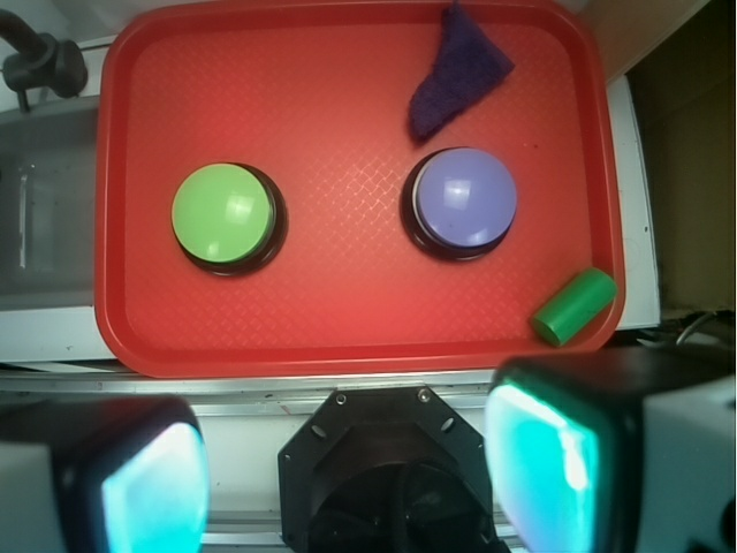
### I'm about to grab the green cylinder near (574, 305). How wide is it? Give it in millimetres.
About 31 mm.

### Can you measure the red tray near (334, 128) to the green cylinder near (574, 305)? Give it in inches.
About 9 in.

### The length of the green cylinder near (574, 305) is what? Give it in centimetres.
About 7 cm.

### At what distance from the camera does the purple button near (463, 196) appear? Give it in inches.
About 10 in.

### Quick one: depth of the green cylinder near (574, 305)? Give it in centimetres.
About 27 cm.

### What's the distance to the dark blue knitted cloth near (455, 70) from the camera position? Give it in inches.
About 11 in.

